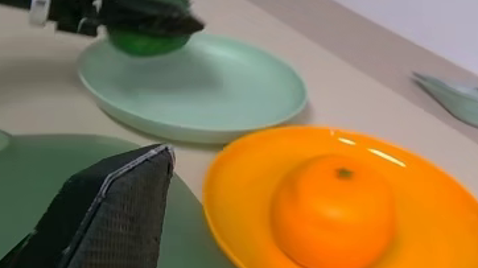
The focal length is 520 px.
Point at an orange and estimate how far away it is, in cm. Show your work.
Position in the image: (332, 202)
Edges: (272, 214), (394, 214)
Size in the image = 394 - 272 = 122 px
Actual size: about 7.3 cm
Distance = focal length * actual size / size in the image = 520 * 7.3 / 122 = 31.1 cm
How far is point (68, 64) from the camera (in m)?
0.459
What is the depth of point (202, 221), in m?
0.314
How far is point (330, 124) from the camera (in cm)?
48.1
